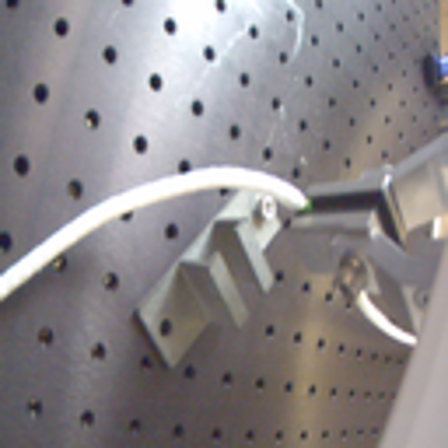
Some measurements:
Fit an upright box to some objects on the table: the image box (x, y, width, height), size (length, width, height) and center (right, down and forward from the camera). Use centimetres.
1. gray metal bracket: [136, 192, 144, 176], [8.4, 3.1, 2.8], [0.1, 1.7, 17.8] cm

